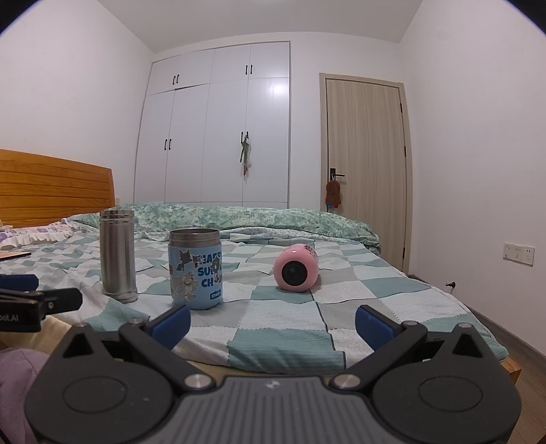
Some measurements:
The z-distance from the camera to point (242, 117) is 2.3 m.
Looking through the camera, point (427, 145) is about 1.9 m away.
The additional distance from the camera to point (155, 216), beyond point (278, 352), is 1.2 m.
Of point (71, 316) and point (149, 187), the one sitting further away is point (149, 187).
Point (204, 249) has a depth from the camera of 0.3 m.
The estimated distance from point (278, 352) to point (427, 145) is 2.4 m.
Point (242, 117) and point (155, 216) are 1.5 m apart.
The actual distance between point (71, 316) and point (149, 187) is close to 2.6 m.
